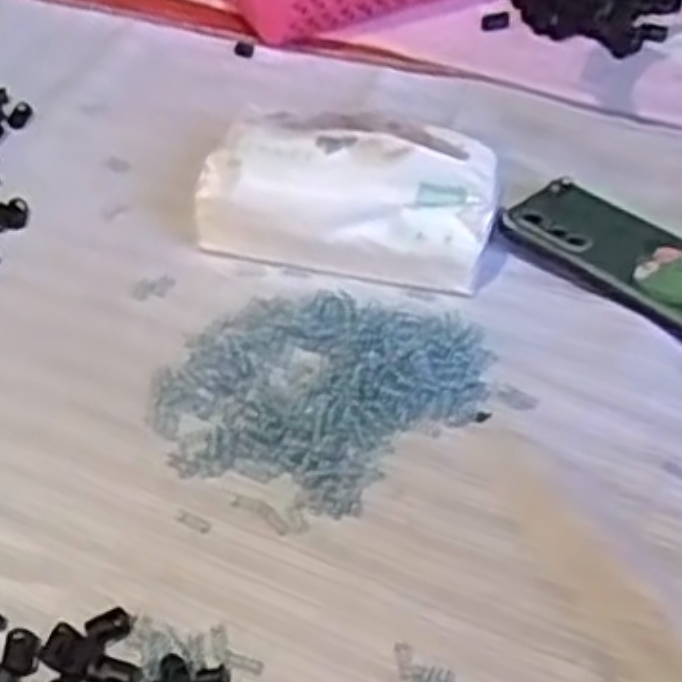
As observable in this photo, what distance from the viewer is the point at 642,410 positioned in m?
0.58

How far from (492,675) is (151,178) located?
15.30 inches

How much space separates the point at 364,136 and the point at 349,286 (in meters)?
0.08

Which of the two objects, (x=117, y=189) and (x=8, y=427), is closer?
(x=8, y=427)

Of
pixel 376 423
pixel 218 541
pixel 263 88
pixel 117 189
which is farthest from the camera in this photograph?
pixel 263 88

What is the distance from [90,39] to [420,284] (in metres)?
0.37

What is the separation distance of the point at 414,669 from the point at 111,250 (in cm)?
32.3

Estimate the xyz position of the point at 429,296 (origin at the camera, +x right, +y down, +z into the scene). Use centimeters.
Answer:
(4.9, -2.5, 63.4)

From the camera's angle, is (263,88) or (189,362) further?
(263,88)

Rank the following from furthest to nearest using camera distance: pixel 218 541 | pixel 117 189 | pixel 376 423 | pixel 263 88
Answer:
pixel 263 88 → pixel 117 189 → pixel 376 423 → pixel 218 541

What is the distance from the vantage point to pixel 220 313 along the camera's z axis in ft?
2.00

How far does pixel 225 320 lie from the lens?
1.981 feet

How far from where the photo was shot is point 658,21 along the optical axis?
873 mm

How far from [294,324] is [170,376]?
0.07 metres

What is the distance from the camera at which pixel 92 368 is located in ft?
1.87

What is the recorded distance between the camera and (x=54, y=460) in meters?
0.53

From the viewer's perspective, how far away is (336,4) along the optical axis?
31.72 inches

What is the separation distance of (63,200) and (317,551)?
0.31 metres

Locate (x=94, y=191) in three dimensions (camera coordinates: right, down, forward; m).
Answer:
(-0.160, -0.096, 0.683)

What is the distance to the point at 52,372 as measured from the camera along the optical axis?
0.57 m

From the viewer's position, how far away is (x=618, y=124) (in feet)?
2.44

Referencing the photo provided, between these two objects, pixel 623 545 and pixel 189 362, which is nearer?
pixel 623 545

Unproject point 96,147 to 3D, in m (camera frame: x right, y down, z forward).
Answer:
(-0.164, -0.129, 0.711)
